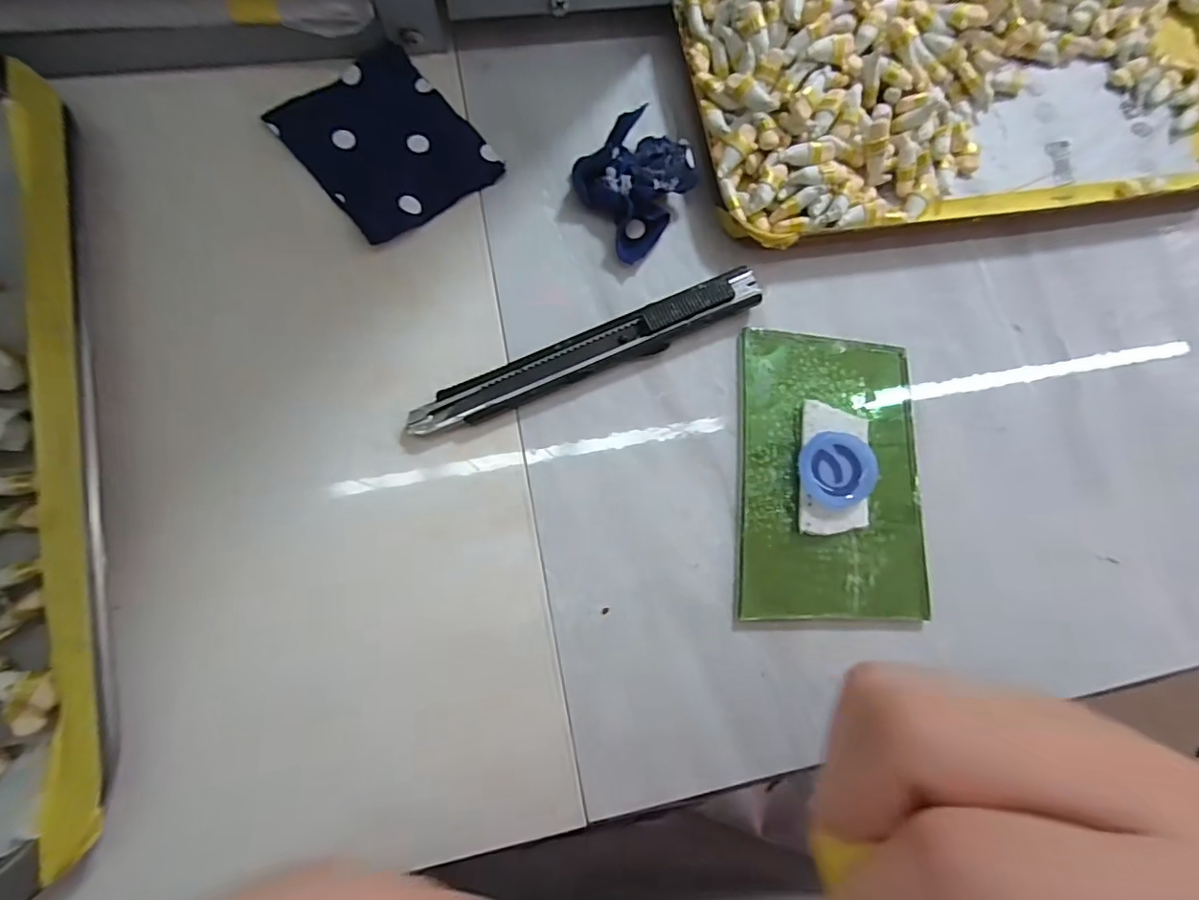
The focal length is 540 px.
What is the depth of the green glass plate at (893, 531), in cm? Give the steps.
Edge pixels: (834, 337), (832, 619)
True size parallel to the image plane ≈ 10.3 cm
Size in pixels = √((834 − 832)² + (619 − 337)²) = 282 px
Depth = focal length × true size ÷ size in pixels = 540 × 10.3 ÷ 282 = 19.7 cm
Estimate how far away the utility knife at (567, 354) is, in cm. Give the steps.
Edge pixels: (404, 432), (758, 285)
True size parallel to the image plane ≈ 13.8 cm
Size in pixels = √((758 − 404)² + (432 − 285)²) = 383 px
Depth = focal length × true size ÷ size in pixels = 540 × 13.8 ÷ 383 = 19.5 cm
